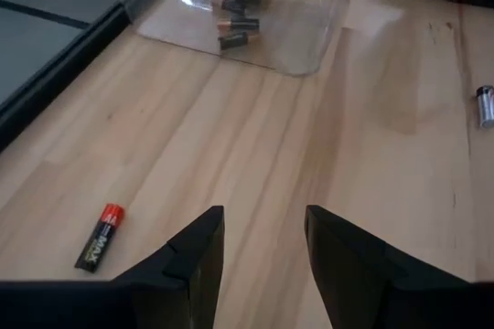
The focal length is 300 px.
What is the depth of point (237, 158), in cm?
25.5
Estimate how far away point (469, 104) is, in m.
0.30
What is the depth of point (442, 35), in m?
0.36
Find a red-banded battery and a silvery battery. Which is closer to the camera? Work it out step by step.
Red-banded battery: pixel (102, 238), depth ≈ 20.3 cm
Silvery battery: pixel (487, 104), depth ≈ 28.1 cm
Comparison: 20.3 < 28.1
Closer to the camera: red-banded battery
